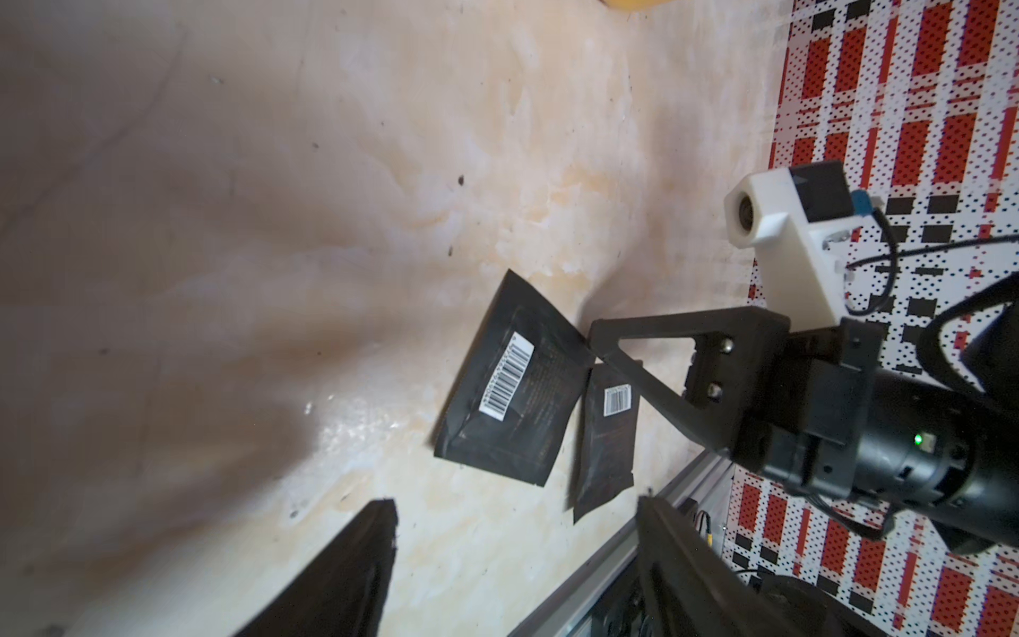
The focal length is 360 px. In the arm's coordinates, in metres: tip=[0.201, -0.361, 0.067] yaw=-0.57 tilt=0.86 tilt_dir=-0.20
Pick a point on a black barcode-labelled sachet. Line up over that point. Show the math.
Black barcode-labelled sachet: pixel (511, 368)
Where the gripper would land: (404, 441)
Offset right in the image: about 0.052 m
Offset up in the image: about 0.015 m
Image right, in the arm's axes = (cos(yaw), sin(yaw)) = (cos(-0.57), sin(-0.57)) = (0.842, -0.540)
Image up, in the arm's axes = (-sin(yaw), cos(yaw)) = (0.540, 0.842)
Move = offset right * image right + offset up * image up = 0.052 * (0.842, -0.540) + 0.015 * (0.540, 0.842) = (0.052, -0.015) m
Goal = tip + move = (0.201, -0.361) + (0.052, -0.015) = (0.253, -0.376) m
Length of the move = sqrt(0.052^2 + (-0.015)^2) = 0.054 m
Lined up before the move (within 0.02 m)? 0.054 >= 0.02, so no
